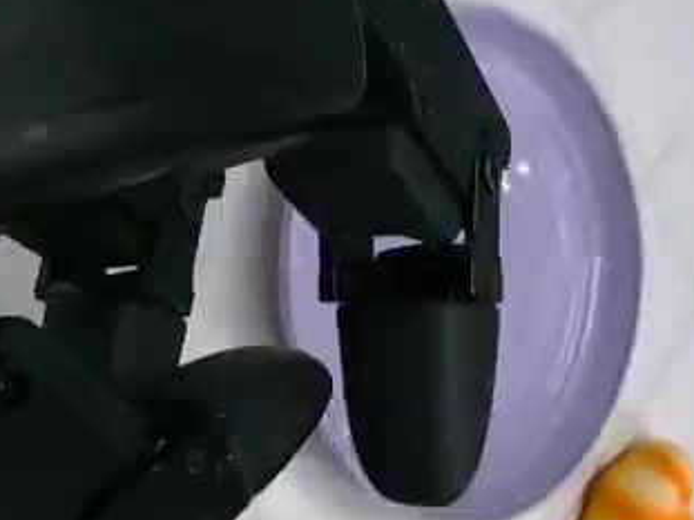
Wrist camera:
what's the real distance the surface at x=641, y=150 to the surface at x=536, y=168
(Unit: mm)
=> 98 mm
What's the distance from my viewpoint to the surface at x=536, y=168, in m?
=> 0.369 m
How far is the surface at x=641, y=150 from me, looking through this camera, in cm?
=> 43.8 cm
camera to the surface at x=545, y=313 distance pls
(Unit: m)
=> 0.371 m
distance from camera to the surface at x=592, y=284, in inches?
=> 15.2 in
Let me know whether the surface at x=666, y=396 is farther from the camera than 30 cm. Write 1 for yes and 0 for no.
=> 1
